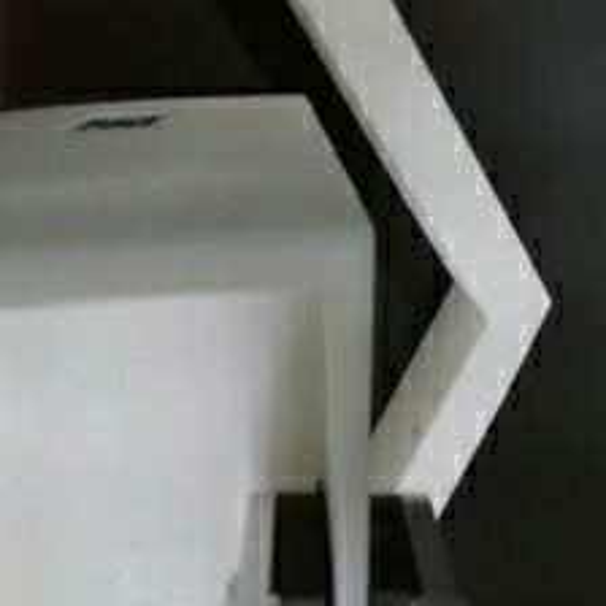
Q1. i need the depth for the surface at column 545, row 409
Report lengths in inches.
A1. 8.2 in.

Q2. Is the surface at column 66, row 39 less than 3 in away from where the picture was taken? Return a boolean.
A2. False

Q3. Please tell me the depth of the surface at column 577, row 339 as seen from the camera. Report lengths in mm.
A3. About 204 mm from the camera.

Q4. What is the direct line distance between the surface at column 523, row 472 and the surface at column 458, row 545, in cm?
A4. 3.8 cm or so.

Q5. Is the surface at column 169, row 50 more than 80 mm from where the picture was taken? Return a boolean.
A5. True

